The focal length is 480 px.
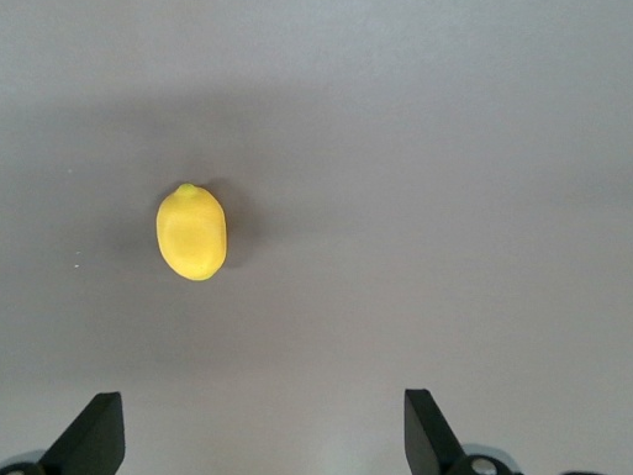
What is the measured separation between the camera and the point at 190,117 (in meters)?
0.425

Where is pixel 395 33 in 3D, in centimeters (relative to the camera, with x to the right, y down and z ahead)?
(6.7, -17.5, 40.7)

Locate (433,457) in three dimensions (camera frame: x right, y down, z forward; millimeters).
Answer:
(29, 54, 119)

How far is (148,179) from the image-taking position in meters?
0.445

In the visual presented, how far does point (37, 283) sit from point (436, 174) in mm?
415

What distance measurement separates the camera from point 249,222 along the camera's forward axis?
1.527 feet

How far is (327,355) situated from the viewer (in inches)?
20.70

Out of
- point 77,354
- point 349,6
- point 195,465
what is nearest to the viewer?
point 349,6

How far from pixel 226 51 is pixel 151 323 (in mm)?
287

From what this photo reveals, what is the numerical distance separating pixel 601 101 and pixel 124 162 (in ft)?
1.448

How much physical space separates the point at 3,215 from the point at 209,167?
210 mm

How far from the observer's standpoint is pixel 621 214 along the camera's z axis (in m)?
0.480

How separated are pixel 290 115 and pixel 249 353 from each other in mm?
258

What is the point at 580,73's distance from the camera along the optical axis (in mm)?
427

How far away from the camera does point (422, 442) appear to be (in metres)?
0.130

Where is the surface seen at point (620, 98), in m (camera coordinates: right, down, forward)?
(0.274, -0.126, 0.437)

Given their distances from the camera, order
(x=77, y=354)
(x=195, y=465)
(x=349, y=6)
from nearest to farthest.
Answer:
(x=349, y=6) < (x=77, y=354) < (x=195, y=465)

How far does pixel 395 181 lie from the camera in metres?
0.456

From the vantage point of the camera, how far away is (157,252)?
47.2 centimetres

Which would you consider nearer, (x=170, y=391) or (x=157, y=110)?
(x=157, y=110)

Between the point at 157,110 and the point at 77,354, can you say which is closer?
the point at 157,110

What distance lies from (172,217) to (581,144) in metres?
0.381

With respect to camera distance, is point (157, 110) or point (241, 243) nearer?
point (157, 110)
